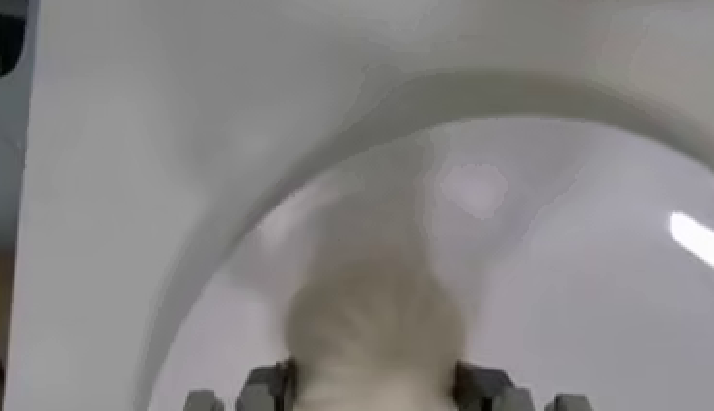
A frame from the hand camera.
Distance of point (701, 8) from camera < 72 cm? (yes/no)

Yes.

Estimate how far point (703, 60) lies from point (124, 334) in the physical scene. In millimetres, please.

About 292 mm.

